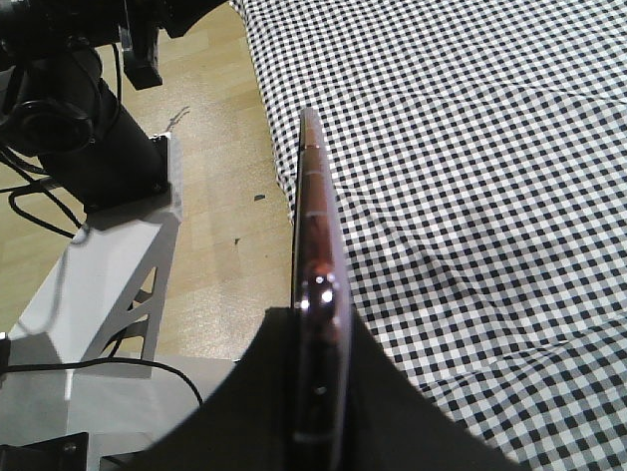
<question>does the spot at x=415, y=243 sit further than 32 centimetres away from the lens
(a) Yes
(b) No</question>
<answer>(a) Yes</answer>
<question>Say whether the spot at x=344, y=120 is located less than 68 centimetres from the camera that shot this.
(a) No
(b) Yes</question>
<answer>(a) No</answer>
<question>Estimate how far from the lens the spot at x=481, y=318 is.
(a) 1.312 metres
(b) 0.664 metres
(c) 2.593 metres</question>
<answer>(b) 0.664 metres</answer>
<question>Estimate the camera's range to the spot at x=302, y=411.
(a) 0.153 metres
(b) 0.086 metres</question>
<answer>(b) 0.086 metres</answer>
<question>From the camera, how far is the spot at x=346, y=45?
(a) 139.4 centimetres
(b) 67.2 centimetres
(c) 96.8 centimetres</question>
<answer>(c) 96.8 centimetres</answer>
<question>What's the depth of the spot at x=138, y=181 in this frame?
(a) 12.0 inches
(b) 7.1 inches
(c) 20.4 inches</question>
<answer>(c) 20.4 inches</answer>
